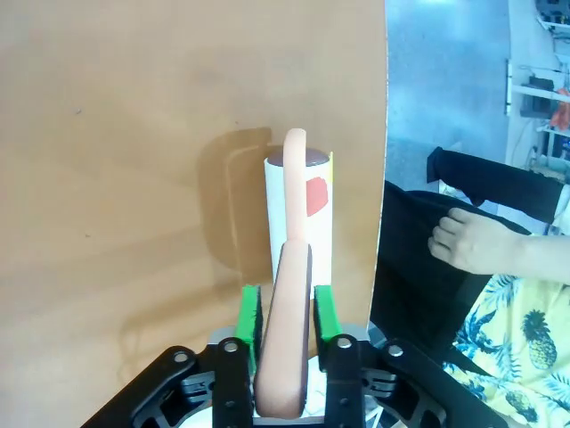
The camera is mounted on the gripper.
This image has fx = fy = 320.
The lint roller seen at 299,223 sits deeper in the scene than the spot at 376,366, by 7.2cm.
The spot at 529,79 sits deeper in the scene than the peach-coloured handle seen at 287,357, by 216.6cm.
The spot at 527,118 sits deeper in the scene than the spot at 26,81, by 238.3cm.
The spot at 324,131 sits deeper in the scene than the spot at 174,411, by 15.4cm.
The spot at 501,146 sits 228.1cm from the camera.
